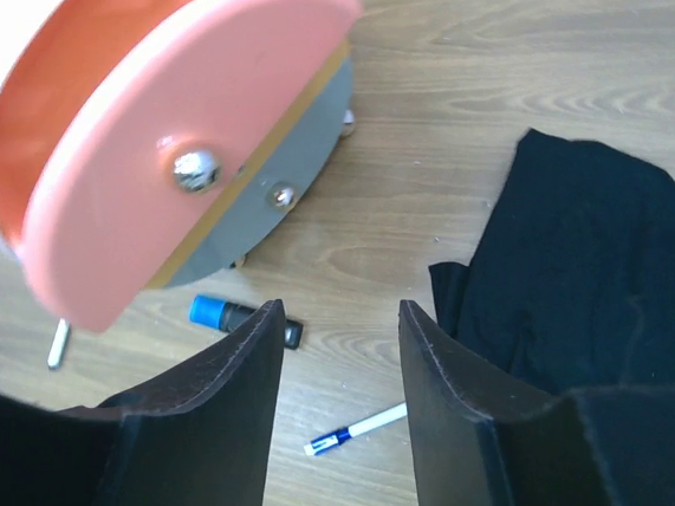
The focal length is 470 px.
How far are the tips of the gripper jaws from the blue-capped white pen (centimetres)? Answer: 25.5 centimeters
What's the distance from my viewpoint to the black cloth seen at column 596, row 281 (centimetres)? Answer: 31.5 centimeters
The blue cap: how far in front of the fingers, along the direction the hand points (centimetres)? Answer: 14.4 centimeters
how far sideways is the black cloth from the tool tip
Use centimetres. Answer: 16.9 centimeters right
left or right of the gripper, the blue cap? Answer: left
